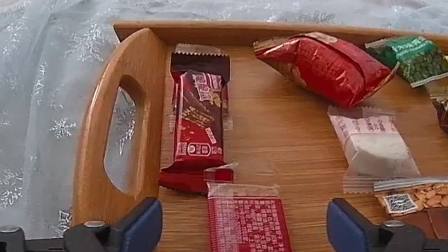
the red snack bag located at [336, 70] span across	39 mm
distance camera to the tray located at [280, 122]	245 mm
